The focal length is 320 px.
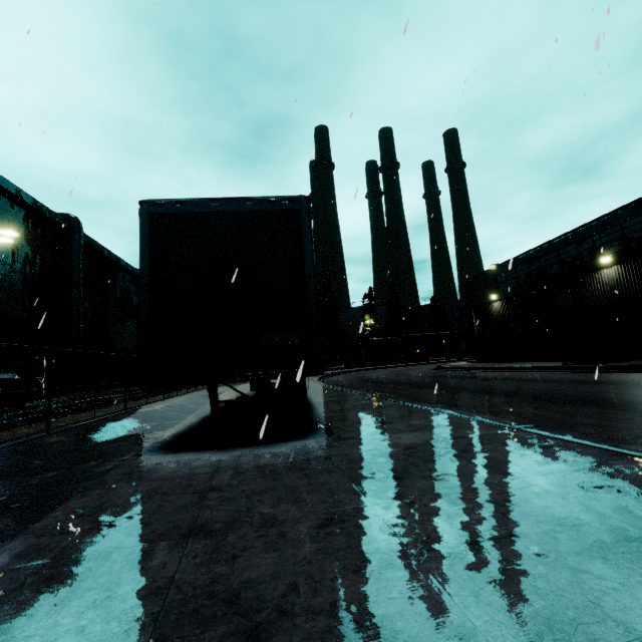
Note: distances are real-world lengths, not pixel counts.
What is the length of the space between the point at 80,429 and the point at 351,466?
9.00 m

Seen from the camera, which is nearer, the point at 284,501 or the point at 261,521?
the point at 261,521

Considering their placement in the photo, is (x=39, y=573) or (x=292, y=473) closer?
(x=39, y=573)

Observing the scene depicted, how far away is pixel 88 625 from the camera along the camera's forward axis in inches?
55.1

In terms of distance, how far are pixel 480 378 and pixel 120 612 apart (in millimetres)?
16933

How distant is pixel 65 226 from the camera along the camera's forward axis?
28688mm

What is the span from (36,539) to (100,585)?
3.33 feet

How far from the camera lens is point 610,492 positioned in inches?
88.6

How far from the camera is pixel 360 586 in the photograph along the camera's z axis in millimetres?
1507

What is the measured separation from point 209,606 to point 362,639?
2.33ft

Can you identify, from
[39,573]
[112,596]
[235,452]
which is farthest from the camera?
[235,452]

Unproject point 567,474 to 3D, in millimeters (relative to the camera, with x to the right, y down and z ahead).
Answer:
(1999, 1250, 2605)

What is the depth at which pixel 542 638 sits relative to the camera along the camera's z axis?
1.16 meters

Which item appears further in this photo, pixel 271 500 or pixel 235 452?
pixel 235 452

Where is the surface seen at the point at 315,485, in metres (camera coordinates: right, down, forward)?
(-0.05, 1.44, 2.82)

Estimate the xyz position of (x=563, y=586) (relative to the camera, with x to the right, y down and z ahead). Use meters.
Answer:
(1.06, 1.16, 1.41)

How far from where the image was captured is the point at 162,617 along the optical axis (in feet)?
4.63

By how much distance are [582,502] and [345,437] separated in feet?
9.12

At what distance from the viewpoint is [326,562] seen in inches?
67.4

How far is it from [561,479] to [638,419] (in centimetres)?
435

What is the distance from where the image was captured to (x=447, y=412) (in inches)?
224

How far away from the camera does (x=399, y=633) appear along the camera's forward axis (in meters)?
1.23

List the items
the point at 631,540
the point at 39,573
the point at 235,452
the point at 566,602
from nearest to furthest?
the point at 566,602 < the point at 631,540 < the point at 39,573 < the point at 235,452
